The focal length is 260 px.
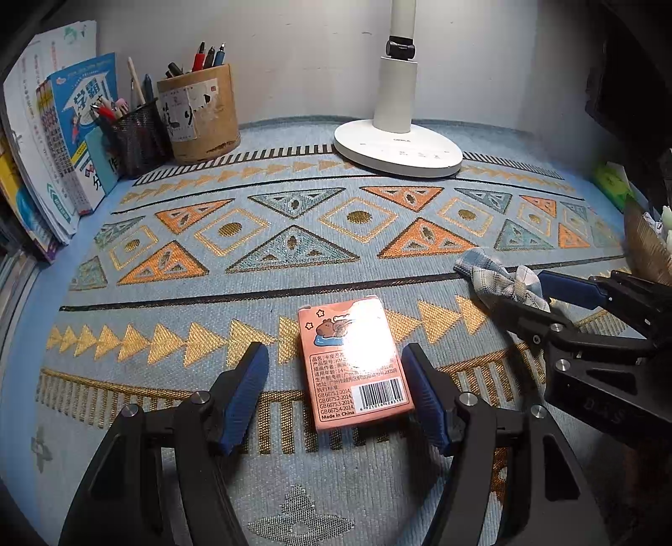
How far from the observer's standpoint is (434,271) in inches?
6.37

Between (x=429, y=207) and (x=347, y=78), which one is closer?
(x=429, y=207)

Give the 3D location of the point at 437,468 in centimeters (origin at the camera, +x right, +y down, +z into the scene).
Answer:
(4.8, 8.6, 8.8)

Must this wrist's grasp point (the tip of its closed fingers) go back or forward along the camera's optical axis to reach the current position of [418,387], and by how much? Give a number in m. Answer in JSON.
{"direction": "back", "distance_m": 0.041}

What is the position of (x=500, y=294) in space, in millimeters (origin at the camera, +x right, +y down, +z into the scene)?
(103, 9, 134)

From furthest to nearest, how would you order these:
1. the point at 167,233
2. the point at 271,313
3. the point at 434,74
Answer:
the point at 434,74 → the point at 167,233 → the point at 271,313

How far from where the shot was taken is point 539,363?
4.59 inches

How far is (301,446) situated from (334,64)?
1.345ft

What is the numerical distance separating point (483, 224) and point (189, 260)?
0.794 ft

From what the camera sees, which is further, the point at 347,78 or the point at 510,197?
the point at 347,78

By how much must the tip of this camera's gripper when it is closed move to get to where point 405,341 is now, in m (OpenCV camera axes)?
(0.039, -0.002, 0.000)

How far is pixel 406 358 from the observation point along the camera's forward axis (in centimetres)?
10.7

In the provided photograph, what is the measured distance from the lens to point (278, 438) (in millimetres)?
99

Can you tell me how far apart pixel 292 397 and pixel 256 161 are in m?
0.25

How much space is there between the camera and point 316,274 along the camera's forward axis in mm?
159

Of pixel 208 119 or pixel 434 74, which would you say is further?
pixel 434 74

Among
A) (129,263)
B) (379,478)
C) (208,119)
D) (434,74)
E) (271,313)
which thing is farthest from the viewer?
(434,74)

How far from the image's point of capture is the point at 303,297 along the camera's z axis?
148 millimetres

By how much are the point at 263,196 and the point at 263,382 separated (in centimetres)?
16.4

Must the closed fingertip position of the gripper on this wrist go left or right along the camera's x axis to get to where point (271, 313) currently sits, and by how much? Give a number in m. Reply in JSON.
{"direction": "left", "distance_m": 0.034}

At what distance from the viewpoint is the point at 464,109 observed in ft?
1.05

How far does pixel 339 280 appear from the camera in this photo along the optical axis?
0.16 metres

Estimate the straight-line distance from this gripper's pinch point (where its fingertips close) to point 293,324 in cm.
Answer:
2.4

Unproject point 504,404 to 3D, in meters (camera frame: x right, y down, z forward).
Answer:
(0.092, 0.067, 0.105)

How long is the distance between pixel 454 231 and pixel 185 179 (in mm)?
282

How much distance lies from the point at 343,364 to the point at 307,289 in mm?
60

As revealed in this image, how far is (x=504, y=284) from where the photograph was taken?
0.14 meters
